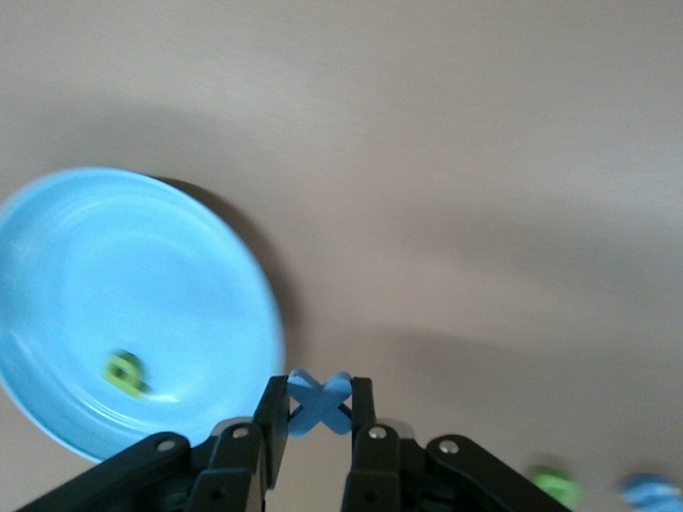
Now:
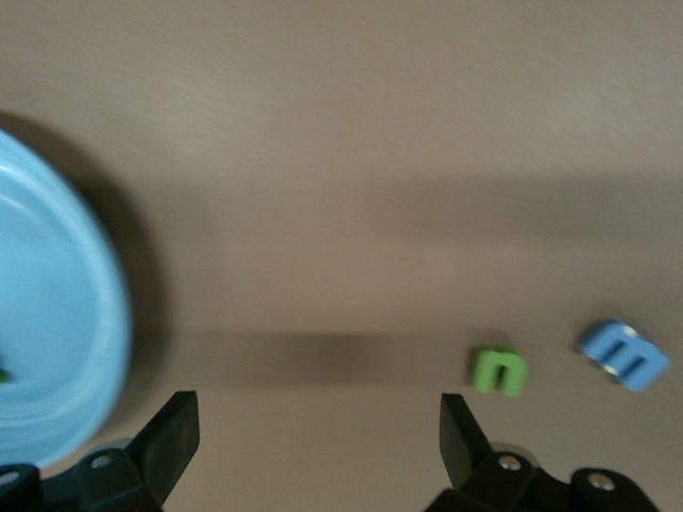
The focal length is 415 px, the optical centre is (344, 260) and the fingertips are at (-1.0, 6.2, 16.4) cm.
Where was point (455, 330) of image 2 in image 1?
[519, 449]
